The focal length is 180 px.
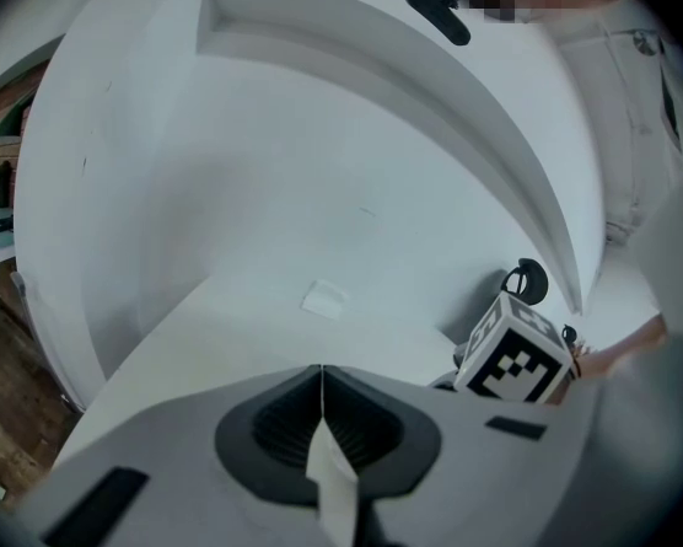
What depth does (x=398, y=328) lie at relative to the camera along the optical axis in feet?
1.865

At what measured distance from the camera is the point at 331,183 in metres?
0.433

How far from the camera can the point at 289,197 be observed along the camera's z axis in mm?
416

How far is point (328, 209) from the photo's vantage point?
45.2 cm

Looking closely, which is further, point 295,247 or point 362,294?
point 362,294

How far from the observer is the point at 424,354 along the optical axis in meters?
0.465

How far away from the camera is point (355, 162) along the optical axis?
0.431 metres

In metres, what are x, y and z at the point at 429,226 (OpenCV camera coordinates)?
(0.277, -0.146, 0.552)

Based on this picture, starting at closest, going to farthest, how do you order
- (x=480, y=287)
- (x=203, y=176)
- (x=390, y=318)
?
(x=203, y=176)
(x=390, y=318)
(x=480, y=287)

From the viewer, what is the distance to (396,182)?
477 millimetres

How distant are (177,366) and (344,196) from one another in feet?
1.555

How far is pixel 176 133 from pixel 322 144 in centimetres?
36.4

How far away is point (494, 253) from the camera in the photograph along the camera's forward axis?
695 mm

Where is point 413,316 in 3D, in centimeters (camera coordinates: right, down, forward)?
(26.5, 15.7, 65.4)

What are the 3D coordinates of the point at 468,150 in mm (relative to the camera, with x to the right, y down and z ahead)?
(441, -418, 507)

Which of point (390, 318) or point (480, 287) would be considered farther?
point (480, 287)

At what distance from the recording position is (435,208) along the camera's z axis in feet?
1.765

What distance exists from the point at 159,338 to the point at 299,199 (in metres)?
0.394

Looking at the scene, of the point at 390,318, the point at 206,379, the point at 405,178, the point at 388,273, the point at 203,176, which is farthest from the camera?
the point at 390,318

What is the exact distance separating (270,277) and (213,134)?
0.384m

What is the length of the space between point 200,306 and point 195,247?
187mm

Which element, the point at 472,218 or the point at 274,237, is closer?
the point at 274,237

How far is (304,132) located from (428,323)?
0.758 meters
